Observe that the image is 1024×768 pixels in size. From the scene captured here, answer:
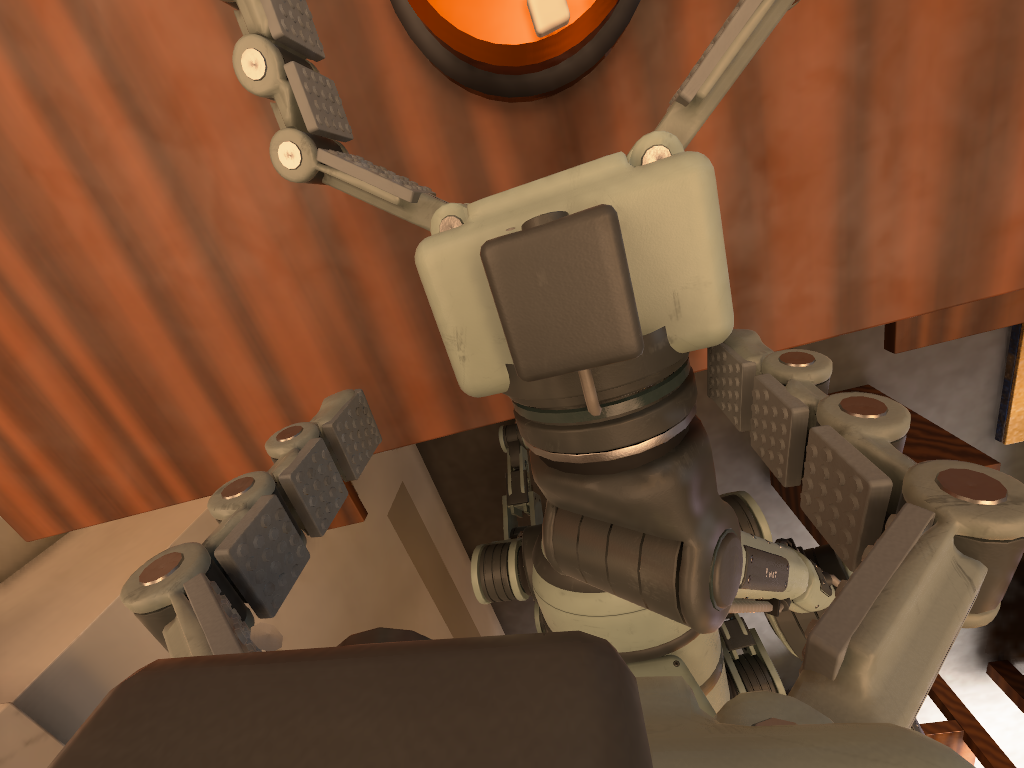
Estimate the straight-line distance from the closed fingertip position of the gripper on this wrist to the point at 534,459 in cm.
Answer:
2.8

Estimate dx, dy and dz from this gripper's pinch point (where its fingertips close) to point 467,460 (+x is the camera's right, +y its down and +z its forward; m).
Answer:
(-0.133, 0.215, 1.086)

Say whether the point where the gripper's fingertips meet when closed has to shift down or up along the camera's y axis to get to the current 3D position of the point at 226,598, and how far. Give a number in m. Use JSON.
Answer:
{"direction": "down", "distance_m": 0.040}

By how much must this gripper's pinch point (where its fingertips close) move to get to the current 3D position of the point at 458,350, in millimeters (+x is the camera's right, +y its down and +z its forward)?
(-23, -12, -18)

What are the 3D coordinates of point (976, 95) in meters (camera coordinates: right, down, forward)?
(0.222, -0.138, 0.208)

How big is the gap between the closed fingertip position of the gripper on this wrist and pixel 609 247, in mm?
66

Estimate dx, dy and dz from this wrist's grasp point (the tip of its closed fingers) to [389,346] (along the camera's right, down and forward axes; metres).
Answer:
(-0.084, -0.026, 0.126)

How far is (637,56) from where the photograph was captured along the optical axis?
20.8 centimetres

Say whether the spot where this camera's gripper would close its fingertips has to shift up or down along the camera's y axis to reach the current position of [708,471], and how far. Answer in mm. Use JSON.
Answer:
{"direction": "down", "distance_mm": 27}

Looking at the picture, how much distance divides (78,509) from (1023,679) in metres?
2.435

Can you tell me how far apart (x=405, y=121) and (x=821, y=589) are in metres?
0.422

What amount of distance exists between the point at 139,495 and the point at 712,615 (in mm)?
402

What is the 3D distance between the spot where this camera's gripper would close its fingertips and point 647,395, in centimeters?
4.0

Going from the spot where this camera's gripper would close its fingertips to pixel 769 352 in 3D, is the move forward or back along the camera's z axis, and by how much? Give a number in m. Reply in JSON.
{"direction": "back", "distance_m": 0.032}

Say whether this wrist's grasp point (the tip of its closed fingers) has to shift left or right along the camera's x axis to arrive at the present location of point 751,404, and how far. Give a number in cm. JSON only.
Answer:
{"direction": "right", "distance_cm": 5.9}

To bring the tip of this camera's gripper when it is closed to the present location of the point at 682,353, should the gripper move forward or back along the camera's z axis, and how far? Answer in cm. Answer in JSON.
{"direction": "back", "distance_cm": 2.5}

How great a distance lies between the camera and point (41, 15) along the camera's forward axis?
0.694 ft

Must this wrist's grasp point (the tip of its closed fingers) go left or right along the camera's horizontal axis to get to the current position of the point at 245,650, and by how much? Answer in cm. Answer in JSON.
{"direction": "left", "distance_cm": 5.0}

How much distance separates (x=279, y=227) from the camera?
0.248 m

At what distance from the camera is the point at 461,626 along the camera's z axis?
3.936ft
